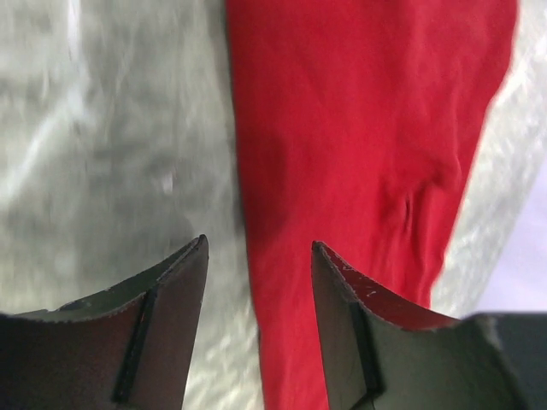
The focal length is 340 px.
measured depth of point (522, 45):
299 millimeters
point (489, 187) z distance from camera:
392 millimeters
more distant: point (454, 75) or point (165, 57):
point (454, 75)
